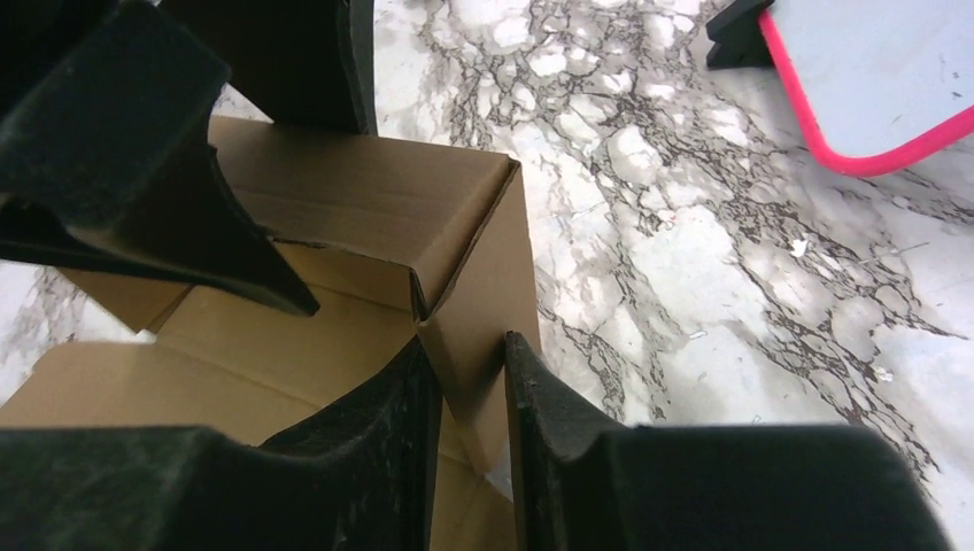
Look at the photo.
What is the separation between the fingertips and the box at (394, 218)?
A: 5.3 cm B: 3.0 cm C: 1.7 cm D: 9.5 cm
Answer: A
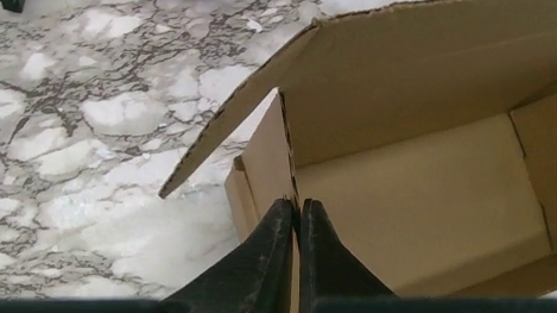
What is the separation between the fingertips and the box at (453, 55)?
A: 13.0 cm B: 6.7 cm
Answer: B
